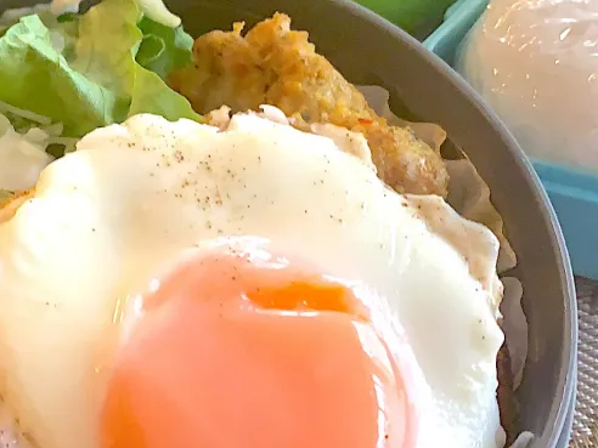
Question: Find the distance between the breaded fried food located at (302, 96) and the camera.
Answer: Close to 28.7 cm.

